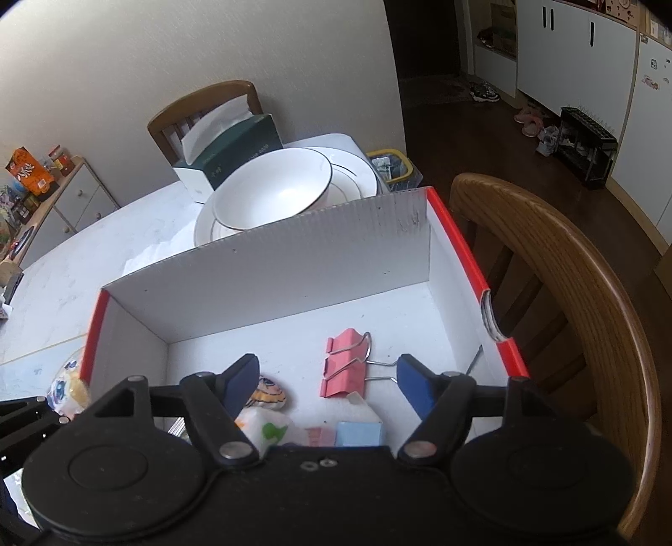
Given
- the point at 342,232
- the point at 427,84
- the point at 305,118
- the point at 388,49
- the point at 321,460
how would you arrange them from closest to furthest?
the point at 321,460
the point at 342,232
the point at 388,49
the point at 305,118
the point at 427,84

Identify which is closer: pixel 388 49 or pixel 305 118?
pixel 388 49

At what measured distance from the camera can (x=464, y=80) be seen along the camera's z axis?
2115mm

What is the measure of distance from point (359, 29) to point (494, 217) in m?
0.933

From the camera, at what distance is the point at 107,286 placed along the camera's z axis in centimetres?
21.9

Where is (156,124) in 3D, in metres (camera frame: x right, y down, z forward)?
(-0.631, -0.591, 0.896)

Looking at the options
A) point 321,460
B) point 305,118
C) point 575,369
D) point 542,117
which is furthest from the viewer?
point 542,117

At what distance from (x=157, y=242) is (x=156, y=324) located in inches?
8.11

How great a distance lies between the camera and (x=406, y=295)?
10.74 inches

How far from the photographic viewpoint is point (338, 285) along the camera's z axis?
26.4cm

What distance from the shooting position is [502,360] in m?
0.128

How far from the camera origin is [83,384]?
0.171 metres

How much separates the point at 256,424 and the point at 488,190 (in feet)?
1.055

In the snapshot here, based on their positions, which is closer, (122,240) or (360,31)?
(122,240)

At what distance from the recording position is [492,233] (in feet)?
1.096

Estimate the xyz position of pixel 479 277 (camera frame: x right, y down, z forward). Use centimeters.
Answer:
(7.7, -0.5, 14.8)

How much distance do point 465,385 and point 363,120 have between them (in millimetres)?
1223

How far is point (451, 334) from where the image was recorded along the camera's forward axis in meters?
0.230

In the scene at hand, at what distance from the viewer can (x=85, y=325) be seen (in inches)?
14.20

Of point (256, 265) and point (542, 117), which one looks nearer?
point (256, 265)

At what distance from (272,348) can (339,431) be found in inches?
4.25

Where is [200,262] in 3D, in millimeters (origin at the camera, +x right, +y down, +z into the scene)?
(-97, -19, 220)

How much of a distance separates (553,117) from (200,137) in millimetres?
2242
